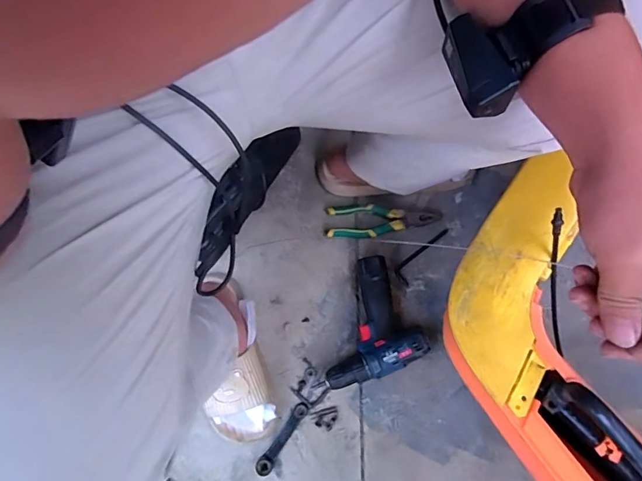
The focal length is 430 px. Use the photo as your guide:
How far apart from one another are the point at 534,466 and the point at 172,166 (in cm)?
65.9

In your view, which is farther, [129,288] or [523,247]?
[523,247]

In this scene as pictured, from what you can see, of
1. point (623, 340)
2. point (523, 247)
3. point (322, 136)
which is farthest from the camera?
point (322, 136)

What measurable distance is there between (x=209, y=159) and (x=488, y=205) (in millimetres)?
575

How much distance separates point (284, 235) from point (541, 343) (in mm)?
484

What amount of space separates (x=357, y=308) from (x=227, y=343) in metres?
0.256

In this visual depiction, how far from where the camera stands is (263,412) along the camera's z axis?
70.7 centimetres

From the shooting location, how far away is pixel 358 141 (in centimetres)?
66.4

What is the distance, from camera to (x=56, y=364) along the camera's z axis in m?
0.271

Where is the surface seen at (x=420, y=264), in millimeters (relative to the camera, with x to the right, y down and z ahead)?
(184, 45, 786)

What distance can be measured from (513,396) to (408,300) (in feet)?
1.093

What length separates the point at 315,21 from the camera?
1.265 feet

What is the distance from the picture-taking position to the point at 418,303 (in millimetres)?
782

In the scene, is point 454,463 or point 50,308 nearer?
point 50,308

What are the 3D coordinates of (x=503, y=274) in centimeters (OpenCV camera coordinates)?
(21.3, 3.9, 49.5)

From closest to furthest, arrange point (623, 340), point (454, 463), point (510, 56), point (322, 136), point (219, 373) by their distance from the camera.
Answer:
point (623, 340) → point (510, 56) → point (219, 373) → point (454, 463) → point (322, 136)

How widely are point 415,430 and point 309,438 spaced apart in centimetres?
18.3

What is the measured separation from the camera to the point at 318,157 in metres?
0.832

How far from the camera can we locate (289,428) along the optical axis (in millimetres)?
741

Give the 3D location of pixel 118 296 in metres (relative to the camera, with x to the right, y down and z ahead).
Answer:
(-0.142, 0.040, 0.309)

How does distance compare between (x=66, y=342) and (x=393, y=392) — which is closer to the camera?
(x=66, y=342)

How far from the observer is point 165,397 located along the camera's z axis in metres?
0.326

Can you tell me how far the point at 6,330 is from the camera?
27.0 cm
